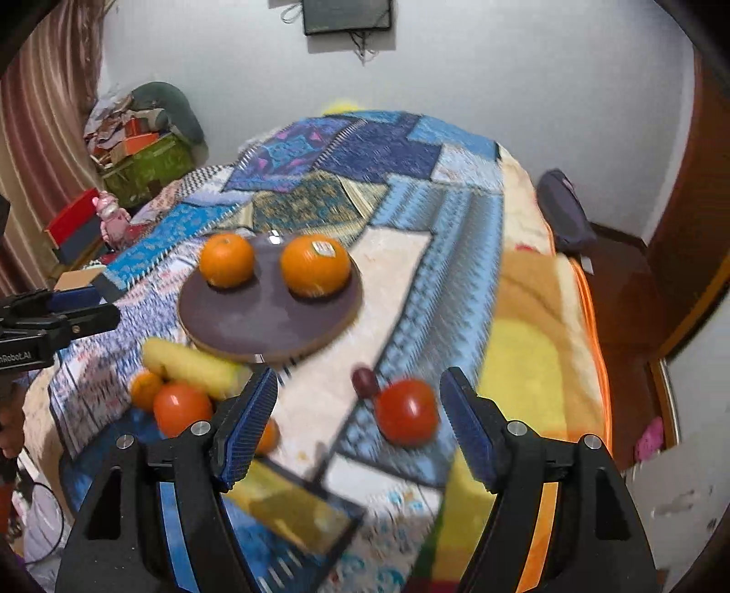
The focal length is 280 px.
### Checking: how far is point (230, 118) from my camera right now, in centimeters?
121.3 cm.

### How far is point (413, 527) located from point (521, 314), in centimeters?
19.7 cm.

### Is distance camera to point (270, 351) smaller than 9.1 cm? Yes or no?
No.

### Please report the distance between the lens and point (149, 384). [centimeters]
17.8 cm.

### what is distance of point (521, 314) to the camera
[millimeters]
225 mm.

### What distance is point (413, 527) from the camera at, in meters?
0.140 m.

